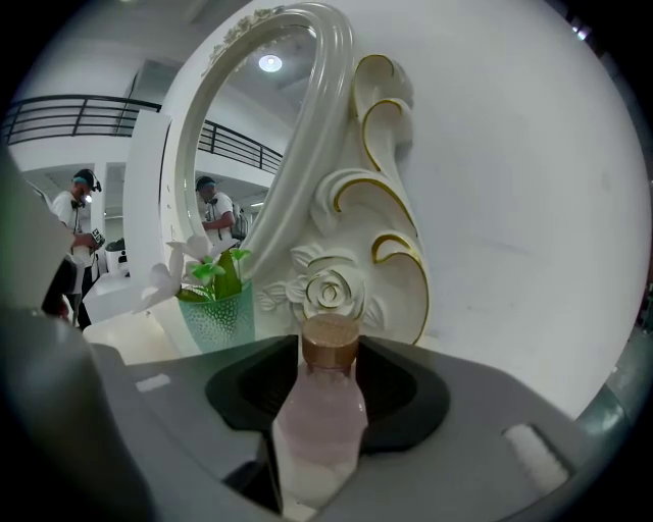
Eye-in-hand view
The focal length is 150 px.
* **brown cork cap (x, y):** (331,343)
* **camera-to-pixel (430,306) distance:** 0.105 meters
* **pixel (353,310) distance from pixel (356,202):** 0.088 meters
